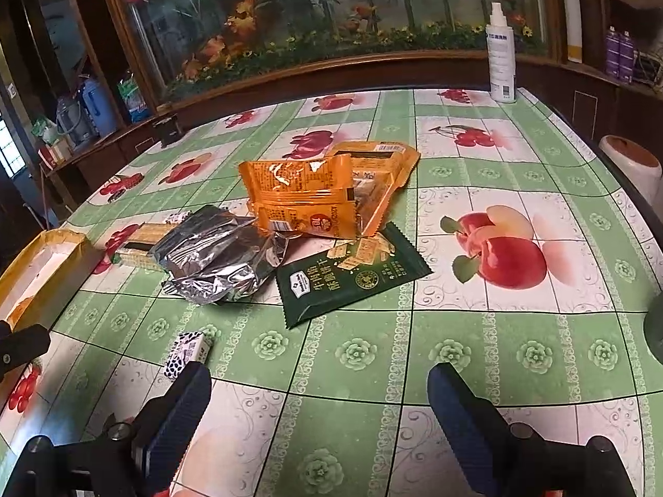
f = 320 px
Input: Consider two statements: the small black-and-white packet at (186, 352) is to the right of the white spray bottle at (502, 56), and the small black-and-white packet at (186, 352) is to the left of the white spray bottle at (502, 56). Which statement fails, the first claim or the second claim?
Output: the first claim
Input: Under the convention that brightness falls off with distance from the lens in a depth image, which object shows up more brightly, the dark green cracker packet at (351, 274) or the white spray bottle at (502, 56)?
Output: the dark green cracker packet
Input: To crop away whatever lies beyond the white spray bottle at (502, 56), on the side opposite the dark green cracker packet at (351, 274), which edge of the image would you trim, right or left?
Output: right
